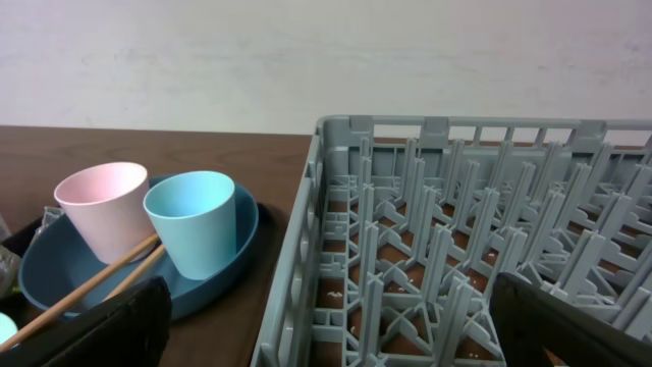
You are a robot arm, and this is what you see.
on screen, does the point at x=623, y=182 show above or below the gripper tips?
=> The point at x=623, y=182 appears above the gripper tips in the image.
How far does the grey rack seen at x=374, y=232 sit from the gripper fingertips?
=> That's about 0.16 m.
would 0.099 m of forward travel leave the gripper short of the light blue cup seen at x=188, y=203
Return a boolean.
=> True
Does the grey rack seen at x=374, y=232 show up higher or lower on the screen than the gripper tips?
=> The grey rack seen at x=374, y=232 is higher in the image.
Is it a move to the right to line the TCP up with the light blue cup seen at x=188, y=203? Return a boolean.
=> False
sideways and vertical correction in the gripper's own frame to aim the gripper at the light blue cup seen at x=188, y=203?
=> Shift 0.13 m left and 0.08 m down.
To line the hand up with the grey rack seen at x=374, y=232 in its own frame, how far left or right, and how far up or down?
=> It's 0.04 m right and 0.07 m down.
